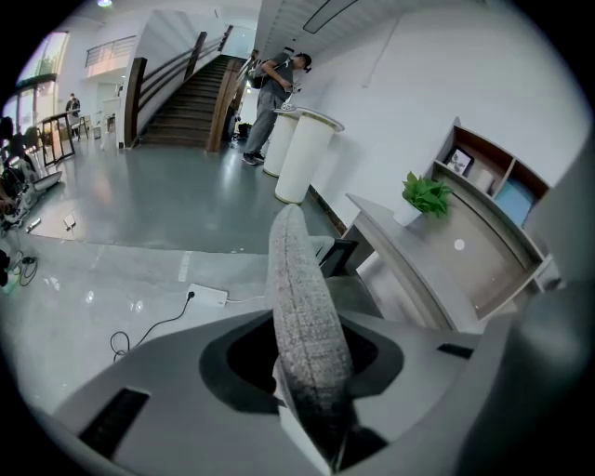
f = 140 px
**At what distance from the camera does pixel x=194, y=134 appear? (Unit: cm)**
160.4 centimetres

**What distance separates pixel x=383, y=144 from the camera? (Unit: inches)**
31.1 inches

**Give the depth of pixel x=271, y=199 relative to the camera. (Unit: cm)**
116.8 centimetres

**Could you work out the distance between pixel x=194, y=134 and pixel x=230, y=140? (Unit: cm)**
127.7 centimetres

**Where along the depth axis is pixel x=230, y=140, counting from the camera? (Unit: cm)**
270.4 centimetres

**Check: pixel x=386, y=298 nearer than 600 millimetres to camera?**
no

